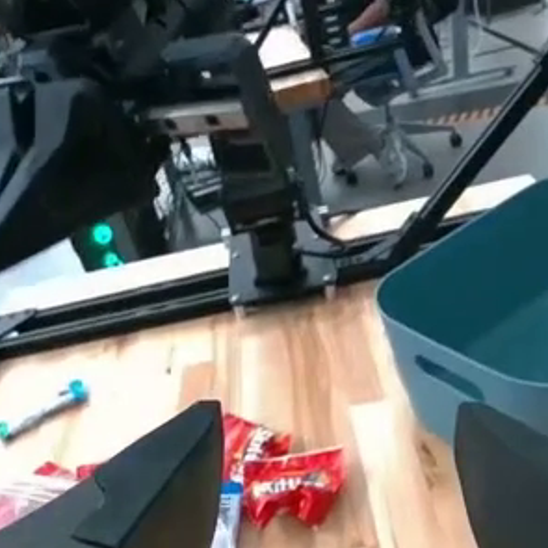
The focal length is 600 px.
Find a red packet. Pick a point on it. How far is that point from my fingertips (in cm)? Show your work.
Where the fingertips would meet: at (347, 434), depth ≈ 11.0 cm
Red packet: at (294, 482), depth ≈ 46.0 cm
Ahead = object depth - fingertip depth = 46.0 - 11.0 = 35.0 cm
Right of the fingertips ≈ -0.8 cm
Down from the fingertips ≈ 9.8 cm
Straight-line distance = √(ahead² + right² + down²) = √(35.0² + (-0.8)² + 9.8²) = 36.4 cm
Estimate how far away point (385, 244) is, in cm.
71.6
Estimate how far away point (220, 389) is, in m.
0.605
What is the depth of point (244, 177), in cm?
62.1
